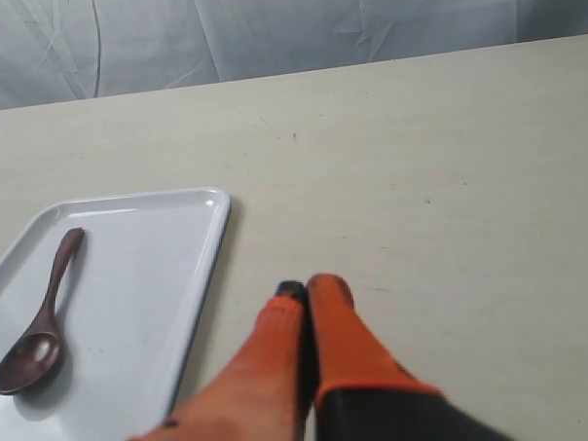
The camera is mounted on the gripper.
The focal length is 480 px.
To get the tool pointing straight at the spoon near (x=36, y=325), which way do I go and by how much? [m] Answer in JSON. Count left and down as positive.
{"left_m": 0.187, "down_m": 0.137}

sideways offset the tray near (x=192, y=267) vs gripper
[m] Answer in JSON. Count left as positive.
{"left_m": 0.084}

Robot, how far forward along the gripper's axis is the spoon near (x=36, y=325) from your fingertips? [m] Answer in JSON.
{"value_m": 0.188}

